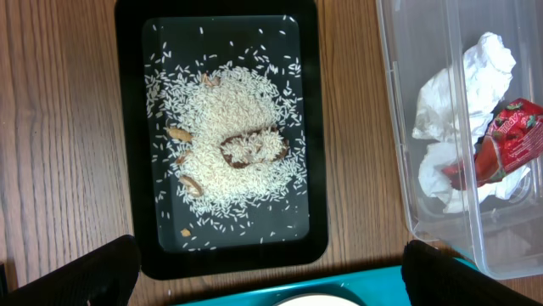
Prompt: From where the camera stands, is the spot at pixel (360, 268) or the spot at pixel (424, 48) closer?
A) the spot at pixel (424, 48) B) the spot at pixel (360, 268)
Response: A)

Prompt: How long would a straight line from the spot at pixel (430, 205) to the spot at pixel (152, 178) be?
A) 0.19 m B) 0.31 m
Response: B)

Prompt: Find the depth of the spot at pixel (417, 138).
A) 0.59 m B) 0.31 m
Response: B)

Prompt: From where this photo was taken, how far away is the spot at pixel (152, 178)?
A) 0.29 m B) 0.53 m C) 0.98 m
Response: A)

Prompt: How far does the spot at pixel (430, 205) lie from the point of view of this shot?
A) 0.31 m B) 0.21 m
Response: A)

Prompt: If you stretched a string from the spot at pixel (360, 268) straight to the spot at pixel (288, 168), how long would it be?
A) 0.07 m B) 0.15 m
Response: B)

Prompt: What depth does the camera see the spot at pixel (288, 168) at?
A) 0.69 m B) 1.04 m C) 0.46 m D) 0.31 m
Response: D)

Prompt: In the actual world, the spot at pixel (424, 48) is how far from the spot at pixel (417, 138)?
A) 0.10 m B) 0.05 m
Response: A)

